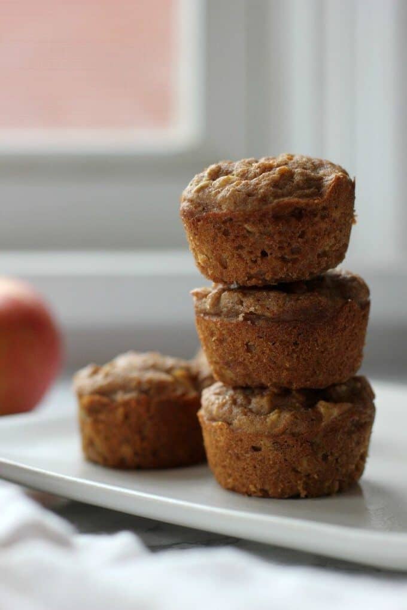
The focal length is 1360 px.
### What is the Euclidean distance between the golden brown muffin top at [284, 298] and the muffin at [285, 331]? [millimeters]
Around 13 mm

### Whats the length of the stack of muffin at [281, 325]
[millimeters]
Around 134 mm

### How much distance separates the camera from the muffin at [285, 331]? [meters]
Around 0.535 m

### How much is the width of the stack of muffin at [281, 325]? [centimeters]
Around 6.7 cm

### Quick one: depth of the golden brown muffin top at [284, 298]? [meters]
Around 0.534 m

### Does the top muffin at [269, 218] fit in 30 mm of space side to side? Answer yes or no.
No

